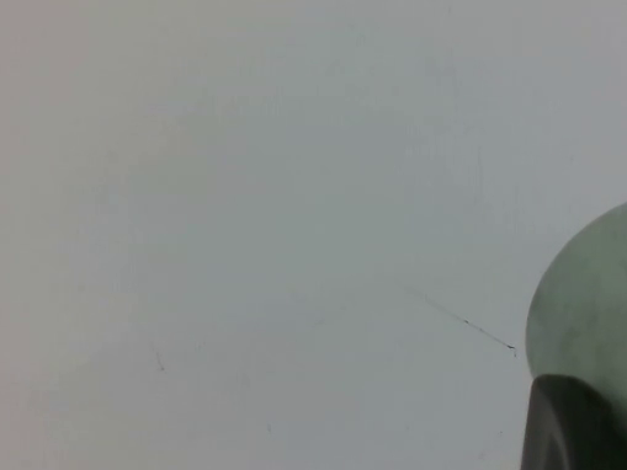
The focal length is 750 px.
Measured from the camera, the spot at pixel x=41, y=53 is 14.1 in away.
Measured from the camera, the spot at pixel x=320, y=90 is 14.7 in away.
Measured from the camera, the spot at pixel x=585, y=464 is 3.4 in away.
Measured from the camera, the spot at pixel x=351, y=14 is 14.8 in away.
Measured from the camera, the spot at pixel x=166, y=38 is 14.4 in away.
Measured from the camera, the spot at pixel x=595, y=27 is 15.4 in away.
